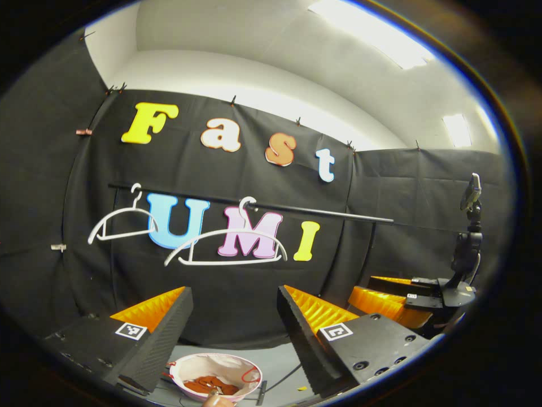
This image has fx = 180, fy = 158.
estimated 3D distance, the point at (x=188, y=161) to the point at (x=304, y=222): 817 mm
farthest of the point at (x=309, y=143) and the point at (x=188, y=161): the point at (x=309, y=143)
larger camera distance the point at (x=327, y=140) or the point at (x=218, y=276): the point at (x=327, y=140)
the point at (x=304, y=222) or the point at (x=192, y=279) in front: the point at (x=192, y=279)
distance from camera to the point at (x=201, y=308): 855 mm
